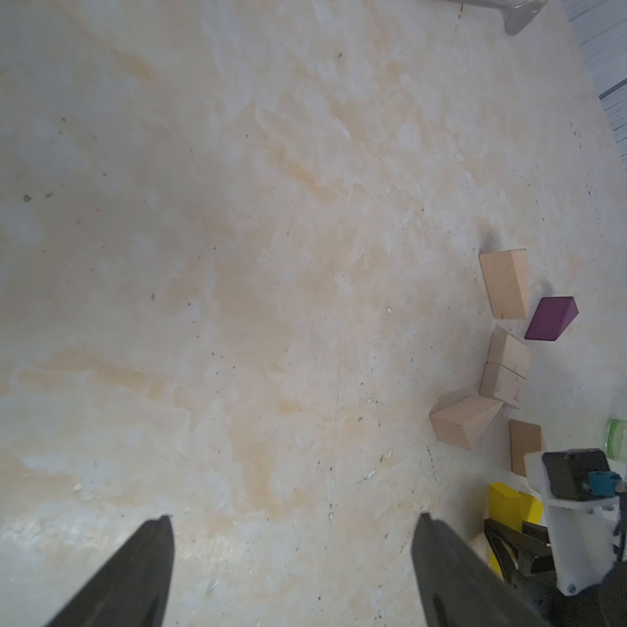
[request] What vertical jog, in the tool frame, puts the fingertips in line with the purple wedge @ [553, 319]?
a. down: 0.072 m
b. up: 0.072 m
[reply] a
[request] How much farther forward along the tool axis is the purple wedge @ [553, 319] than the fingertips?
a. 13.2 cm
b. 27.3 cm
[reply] b
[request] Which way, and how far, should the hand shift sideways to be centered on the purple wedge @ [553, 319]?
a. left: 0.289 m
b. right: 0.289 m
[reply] b
